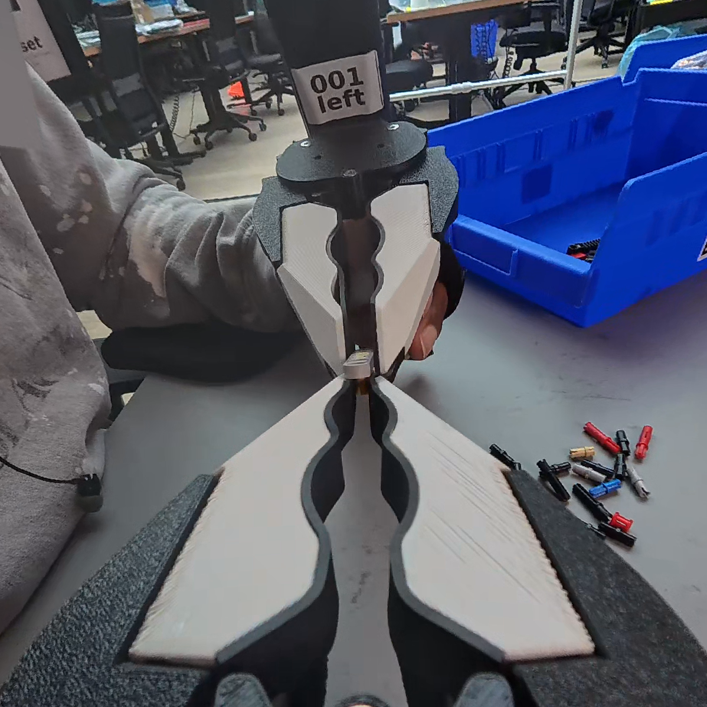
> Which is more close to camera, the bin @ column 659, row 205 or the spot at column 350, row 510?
The spot at column 350, row 510.
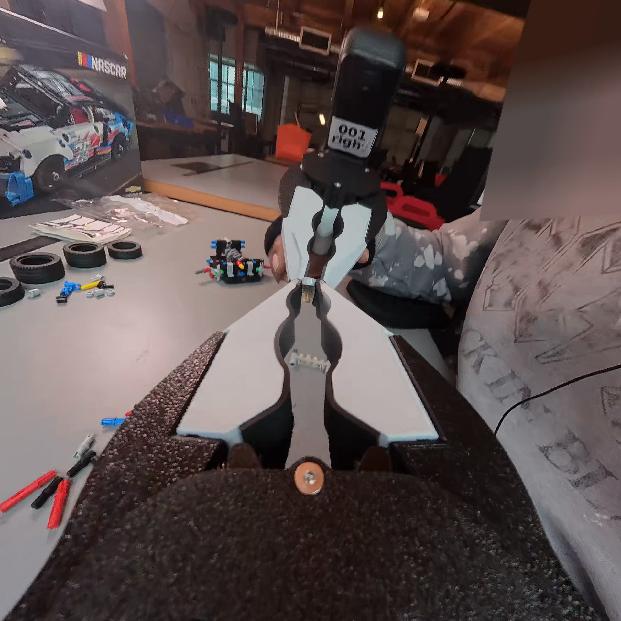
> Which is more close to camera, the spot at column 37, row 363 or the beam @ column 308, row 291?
The beam @ column 308, row 291.
